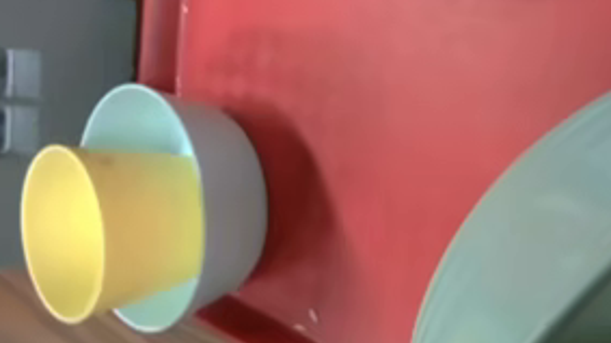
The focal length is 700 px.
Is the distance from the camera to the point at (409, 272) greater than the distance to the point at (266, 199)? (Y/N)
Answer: N
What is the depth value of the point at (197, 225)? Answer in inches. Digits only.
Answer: 12.2
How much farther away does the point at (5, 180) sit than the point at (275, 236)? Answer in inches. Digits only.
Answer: 2.6
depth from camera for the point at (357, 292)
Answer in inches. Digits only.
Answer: 12.2
